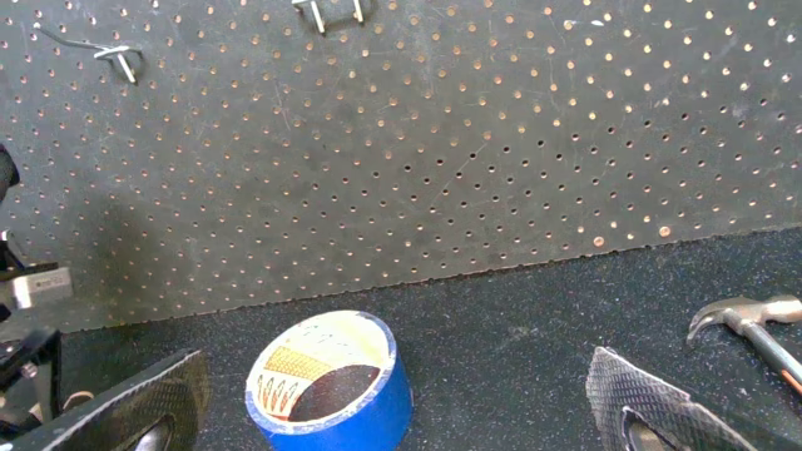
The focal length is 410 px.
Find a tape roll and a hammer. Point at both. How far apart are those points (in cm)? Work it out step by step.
Tape roll: pixel (327, 387), depth ≈ 28.9 cm
Hammer: pixel (744, 313), depth ≈ 24.8 cm
Offset across the image ≈ 26.8 cm
Depth offset = 28.9 - 24.8 = 4.1 cm
Distance = √(offset across the image² + depth offset²) = √(26.8² + 4.1²) = 27.1 cm
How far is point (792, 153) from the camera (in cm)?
28.7
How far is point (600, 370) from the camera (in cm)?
9.3
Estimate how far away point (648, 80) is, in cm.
27.7
